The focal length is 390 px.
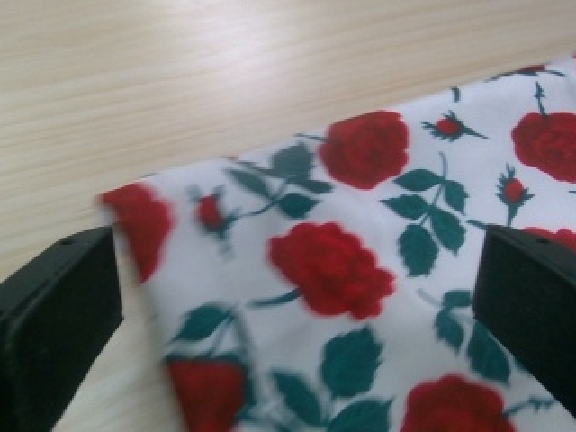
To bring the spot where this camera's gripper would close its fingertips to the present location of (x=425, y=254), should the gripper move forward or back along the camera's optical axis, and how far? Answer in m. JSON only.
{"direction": "forward", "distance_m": 0.018}

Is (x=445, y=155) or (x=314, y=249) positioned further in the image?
(x=445, y=155)

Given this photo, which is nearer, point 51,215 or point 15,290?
point 15,290

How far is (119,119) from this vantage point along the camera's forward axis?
166 millimetres

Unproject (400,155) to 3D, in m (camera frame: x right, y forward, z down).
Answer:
(0.041, 0.147, -0.022)

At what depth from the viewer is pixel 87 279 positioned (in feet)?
0.242

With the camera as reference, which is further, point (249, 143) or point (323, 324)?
point (249, 143)

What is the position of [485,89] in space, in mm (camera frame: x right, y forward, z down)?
(78, 161, -50)

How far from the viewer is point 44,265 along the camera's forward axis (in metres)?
0.068

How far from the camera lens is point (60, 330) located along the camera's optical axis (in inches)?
2.56

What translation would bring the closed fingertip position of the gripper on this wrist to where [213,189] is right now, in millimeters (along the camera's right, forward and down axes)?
(-23, 0, -15)

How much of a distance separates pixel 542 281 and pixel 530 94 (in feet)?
0.381

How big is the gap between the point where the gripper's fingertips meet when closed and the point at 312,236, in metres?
0.011

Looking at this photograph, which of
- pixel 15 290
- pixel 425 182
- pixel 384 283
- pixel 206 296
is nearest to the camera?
pixel 15 290

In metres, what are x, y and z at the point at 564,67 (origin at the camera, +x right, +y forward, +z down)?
(0.113, 0.169, -0.061)

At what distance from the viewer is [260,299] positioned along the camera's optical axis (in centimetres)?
10.7

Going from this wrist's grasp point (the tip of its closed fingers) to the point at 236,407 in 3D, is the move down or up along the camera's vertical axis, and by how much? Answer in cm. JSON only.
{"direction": "down", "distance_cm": 3.9}

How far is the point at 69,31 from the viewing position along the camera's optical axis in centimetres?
19.9

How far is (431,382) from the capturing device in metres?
0.112

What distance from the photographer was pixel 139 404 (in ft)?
0.354

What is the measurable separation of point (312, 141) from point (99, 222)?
3.29 inches

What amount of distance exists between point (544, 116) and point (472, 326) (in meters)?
0.095

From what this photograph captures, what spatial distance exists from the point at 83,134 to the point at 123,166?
0.089ft

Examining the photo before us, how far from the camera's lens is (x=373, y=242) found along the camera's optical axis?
0.423 feet

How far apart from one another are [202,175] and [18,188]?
8.4cm

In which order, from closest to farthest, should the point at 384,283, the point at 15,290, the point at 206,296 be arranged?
the point at 15,290
the point at 206,296
the point at 384,283

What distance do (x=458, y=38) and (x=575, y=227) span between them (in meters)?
0.122
